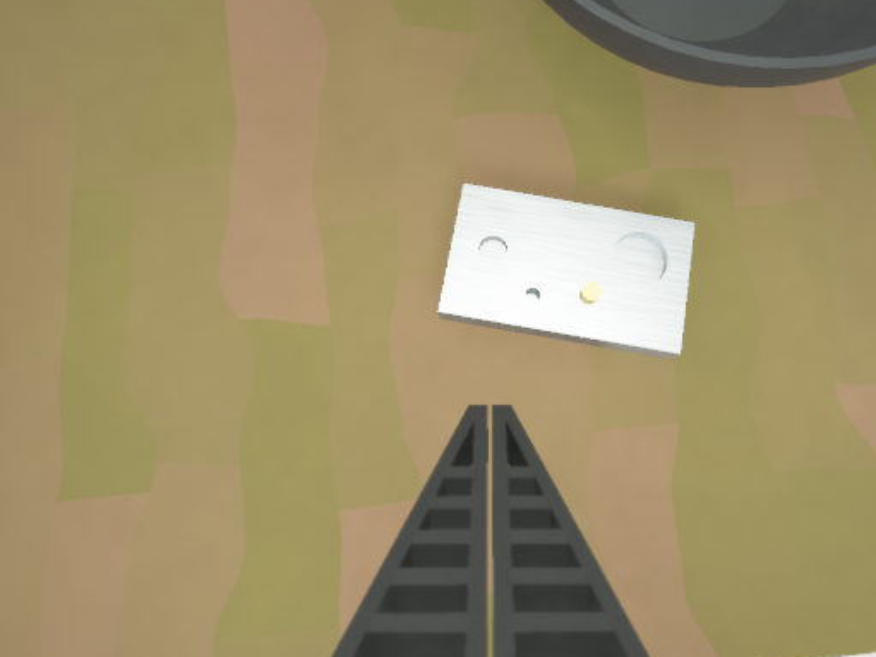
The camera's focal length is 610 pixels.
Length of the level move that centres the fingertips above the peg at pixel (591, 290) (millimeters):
80
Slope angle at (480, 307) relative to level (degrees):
1
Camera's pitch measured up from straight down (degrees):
12
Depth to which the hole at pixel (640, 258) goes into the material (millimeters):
8
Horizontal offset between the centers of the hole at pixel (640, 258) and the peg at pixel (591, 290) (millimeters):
31
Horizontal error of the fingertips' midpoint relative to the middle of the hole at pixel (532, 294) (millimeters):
68
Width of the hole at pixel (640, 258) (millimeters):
27
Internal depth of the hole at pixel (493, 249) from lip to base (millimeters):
7
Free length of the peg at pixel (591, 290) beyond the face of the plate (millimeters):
9
